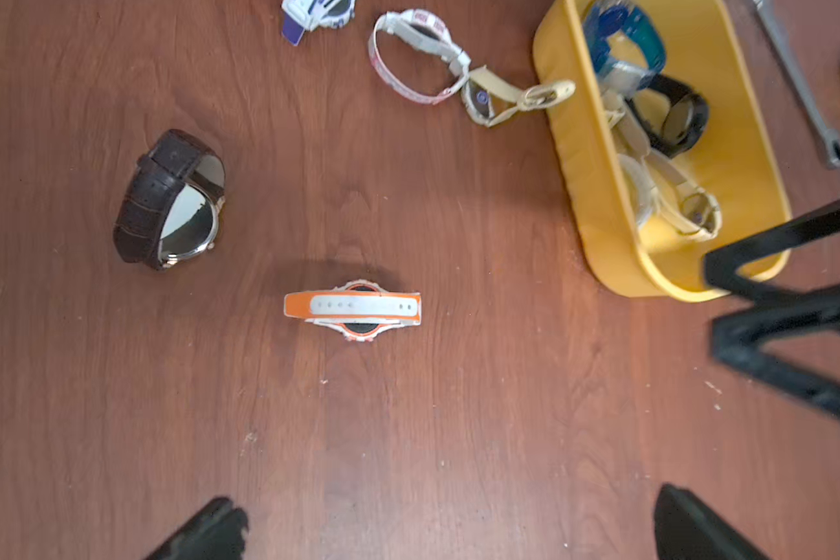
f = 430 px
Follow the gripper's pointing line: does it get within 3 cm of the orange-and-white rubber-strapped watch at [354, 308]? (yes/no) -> no
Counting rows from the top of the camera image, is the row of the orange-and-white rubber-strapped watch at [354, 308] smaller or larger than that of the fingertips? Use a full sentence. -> The row number is smaller for the orange-and-white rubber-strapped watch at [354, 308].
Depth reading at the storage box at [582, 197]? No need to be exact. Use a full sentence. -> Seen from the camera, the storage box lies at a depth of 32 cm.
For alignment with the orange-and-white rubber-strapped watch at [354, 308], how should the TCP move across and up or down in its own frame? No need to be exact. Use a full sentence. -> Aligning the claw with the orange-and-white rubber-strapped watch at [354, 308] in gripper coordinates takes 5 cm left and 4 cm down.
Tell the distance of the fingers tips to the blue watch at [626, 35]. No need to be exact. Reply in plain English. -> Distance from the fingertips to the blue watch at [626, 35]: 38 cm.
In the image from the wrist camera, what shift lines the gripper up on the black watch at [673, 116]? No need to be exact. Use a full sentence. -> The gripper is lined up with the black watch at [673, 116] once it moves 19 cm right and 2 cm up.
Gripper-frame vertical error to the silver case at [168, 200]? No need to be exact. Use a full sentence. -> From the hand camera's perspective, the silver case is offset from the gripper centerline by 2 cm up.
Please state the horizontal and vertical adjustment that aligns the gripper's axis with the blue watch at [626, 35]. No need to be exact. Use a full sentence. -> Aligning the claw with the blue watch at [626, 35] in the gripper's frame takes 15 cm right and 8 cm up.
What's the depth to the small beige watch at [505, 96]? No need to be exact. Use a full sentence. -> The distance between the lens and the small beige watch at [505, 96] is 31 cm.
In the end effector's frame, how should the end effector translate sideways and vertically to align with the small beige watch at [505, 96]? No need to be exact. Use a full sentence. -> In the gripper's own frame, pointing the fingers straight at the small beige watch at [505, 96] calls for a shift of 3 cm right and 4 cm up.
